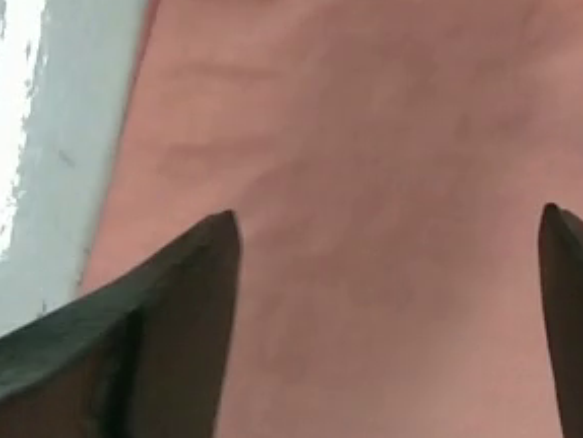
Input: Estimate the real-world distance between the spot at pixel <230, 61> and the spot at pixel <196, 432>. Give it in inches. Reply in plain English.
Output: The 3D distance between the spot at pixel <230, 61> and the spot at pixel <196, 432> comes to 5.4 inches.
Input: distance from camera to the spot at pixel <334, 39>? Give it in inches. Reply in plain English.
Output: From the lens, the spot at pixel <334, 39> is about 9.3 inches away.
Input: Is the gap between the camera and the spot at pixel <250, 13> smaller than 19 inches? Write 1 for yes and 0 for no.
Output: 1
